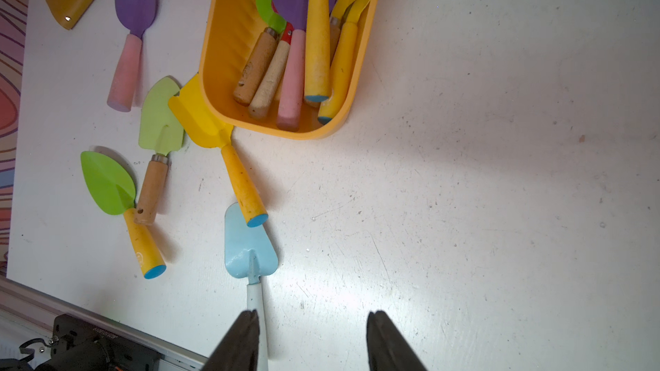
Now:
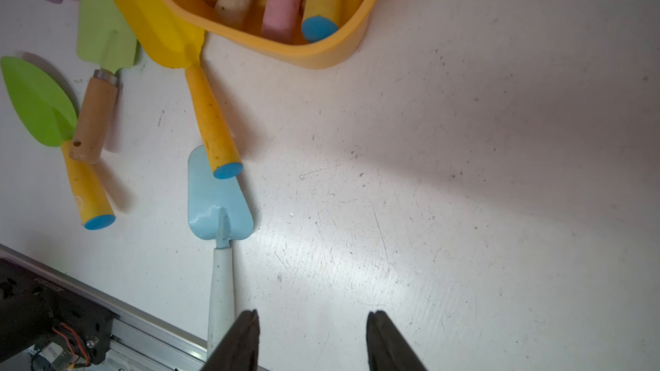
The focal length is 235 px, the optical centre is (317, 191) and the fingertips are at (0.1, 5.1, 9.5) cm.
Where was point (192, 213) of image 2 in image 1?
[228, 256]
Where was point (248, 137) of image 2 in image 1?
[269, 192]
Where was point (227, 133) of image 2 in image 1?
[255, 191]
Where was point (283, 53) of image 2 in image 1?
[294, 138]
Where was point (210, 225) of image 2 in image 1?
[242, 265]
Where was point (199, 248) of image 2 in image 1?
[233, 286]
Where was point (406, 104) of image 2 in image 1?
[387, 156]
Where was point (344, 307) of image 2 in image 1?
[359, 325]
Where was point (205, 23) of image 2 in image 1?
[235, 122]
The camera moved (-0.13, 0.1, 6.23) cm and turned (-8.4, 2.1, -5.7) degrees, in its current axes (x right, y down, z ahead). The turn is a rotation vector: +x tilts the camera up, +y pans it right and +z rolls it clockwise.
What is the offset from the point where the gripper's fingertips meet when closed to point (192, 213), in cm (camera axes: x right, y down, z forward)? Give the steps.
Match in image 1: (228, 256)
Lens distortion: small
Without the rotation = (228, 256) rotated by (8.4, -2.1, 5.7) degrees = (216, 211)
Shift in x = 216 - 192 = 24 px
Pixels from centre = 216 - 317 = -101 px
Depth = (focal length · move right - pixels from centre · move ahead) / shift = (235 · (-0.13) - (-101) · 6.23) / 24 = (-30.55 - (-629.23)) / 24 = 598.68 / 24 = 24.9 cm
Right of the camera ≈ -13.2 cm
Down from the camera ≈ 2.1 cm
Offset = (right, down, depth) - fingertips = (-13.2, 2.1, 24.9) - (0.1, 5.1, 9.5) = (-13.3, -3.0, 15.4) cm
Would the fingertips close on that exact spot? no
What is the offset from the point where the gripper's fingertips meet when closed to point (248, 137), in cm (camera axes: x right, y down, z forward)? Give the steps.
Match in image 1: (269, 192)
Lens distortion: small, but non-square pixels can throw off triangulation
Estimated depth ≈ 23.4 cm
Right of the camera ≈ -6.9 cm
Down from the camera ≈ -5.0 cm
Offset = (right, down, depth) - fingertips = (-6.9, -5.0, 23.4) - (0.1, 5.1, 9.5) = (-7.0, -10.1, 13.9) cm
Would the fingertips close on that exact spot? no
